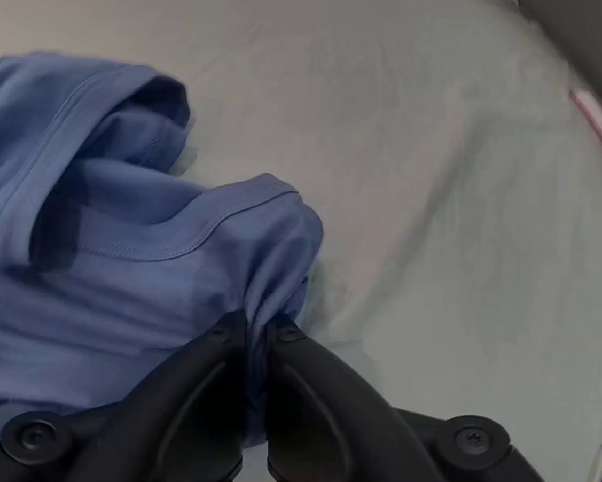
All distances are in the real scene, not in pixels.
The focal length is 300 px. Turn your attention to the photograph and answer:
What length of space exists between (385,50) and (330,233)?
0.724ft

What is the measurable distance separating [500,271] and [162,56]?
0.979 ft

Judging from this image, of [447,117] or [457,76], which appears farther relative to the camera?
[457,76]

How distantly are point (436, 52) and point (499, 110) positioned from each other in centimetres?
9.8

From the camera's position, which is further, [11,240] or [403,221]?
[403,221]

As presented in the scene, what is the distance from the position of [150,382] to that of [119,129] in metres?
0.11

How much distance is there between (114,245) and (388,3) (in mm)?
447

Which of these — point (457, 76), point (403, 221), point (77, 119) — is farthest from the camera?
point (457, 76)

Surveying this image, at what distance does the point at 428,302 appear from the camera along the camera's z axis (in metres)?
0.16

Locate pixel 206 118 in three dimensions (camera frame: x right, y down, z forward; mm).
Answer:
(-60, -78, 176)

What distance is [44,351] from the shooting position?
0.10 m

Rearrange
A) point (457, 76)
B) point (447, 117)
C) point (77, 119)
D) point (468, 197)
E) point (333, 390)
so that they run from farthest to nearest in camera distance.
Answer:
point (457, 76) → point (447, 117) → point (468, 197) → point (77, 119) → point (333, 390)

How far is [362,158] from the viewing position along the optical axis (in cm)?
18.7

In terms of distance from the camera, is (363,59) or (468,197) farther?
(363,59)

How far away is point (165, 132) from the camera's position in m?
0.13

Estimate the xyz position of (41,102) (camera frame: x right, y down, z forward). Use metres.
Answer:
(-0.122, -0.061, 0.095)

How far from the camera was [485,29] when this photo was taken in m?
0.39

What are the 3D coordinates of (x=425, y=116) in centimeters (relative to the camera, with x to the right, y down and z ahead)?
(10.5, -9.7, 22.2)

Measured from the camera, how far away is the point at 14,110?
90 millimetres

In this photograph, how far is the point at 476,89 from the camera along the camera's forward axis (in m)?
0.27

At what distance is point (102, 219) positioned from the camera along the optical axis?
11.8cm

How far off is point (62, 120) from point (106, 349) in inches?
4.13

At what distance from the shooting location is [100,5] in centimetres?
22.1
